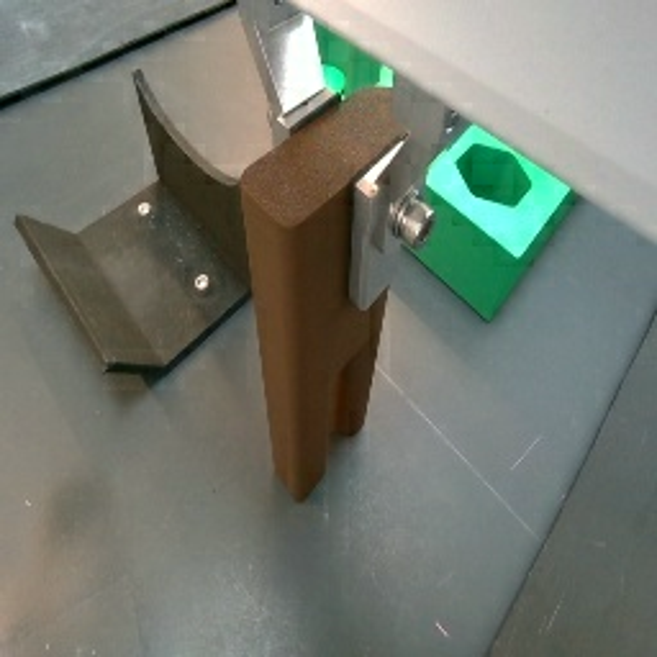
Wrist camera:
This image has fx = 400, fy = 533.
Out of the surface at (134, 21) and the surface at (247, 401), which is closer in?
Answer:
surface at (247, 401)
Compare the depth of the surface at (178, 350) and the surface at (206, 519); which is closer to the camera?
Answer:
surface at (206, 519)
Depth to the surface at (519, 57), please. In cm, please. Number only.
Answer:
6.4
Is it more than 47 centimeters from the camera to the surface at (527, 599)?
Answer:
No.
What is the depth value of the surface at (78, 470) in cm? Number only.
Answer:
22.3
Please determine how far apart the surface at (247, 401) and the surface at (519, 57) are. In cm, please. Number only.
Answer:
21.0
